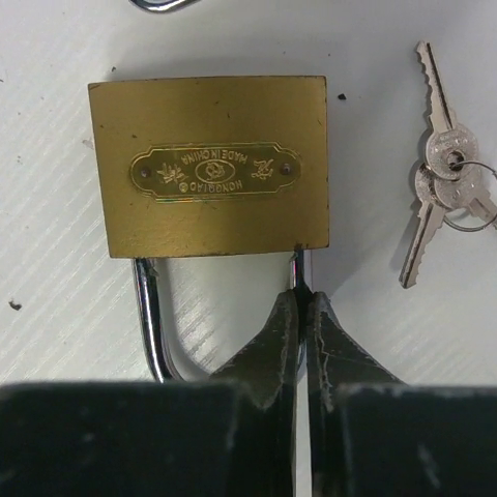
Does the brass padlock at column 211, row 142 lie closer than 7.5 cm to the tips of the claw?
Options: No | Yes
Yes
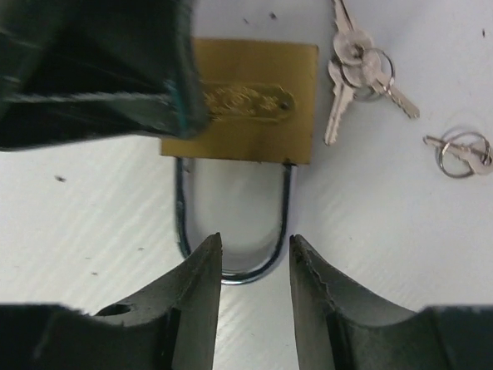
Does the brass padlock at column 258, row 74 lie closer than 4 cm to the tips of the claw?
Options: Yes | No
No
